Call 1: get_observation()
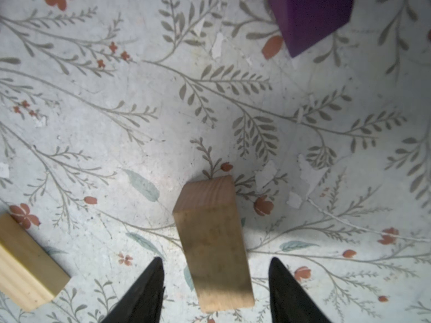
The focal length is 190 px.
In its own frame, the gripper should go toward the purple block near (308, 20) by 4cm right and 10cm up.
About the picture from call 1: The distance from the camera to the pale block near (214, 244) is 9cm.
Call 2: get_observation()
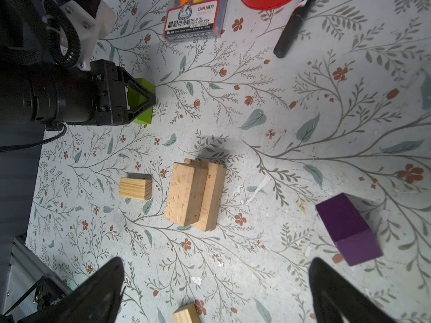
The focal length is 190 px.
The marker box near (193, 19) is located 29cm from the end effector's fingertips.
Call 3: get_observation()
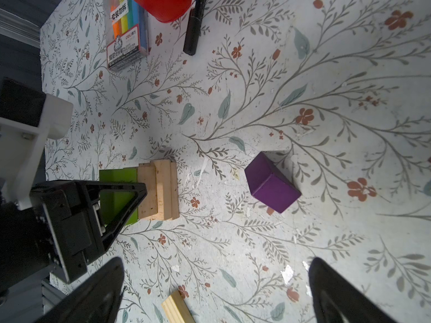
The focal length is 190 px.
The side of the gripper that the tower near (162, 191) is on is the left.
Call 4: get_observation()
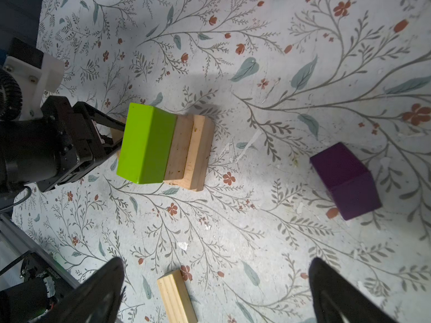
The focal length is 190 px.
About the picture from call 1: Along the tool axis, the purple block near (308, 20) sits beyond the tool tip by 3cm.
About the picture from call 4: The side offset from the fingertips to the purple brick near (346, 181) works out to 10cm right.
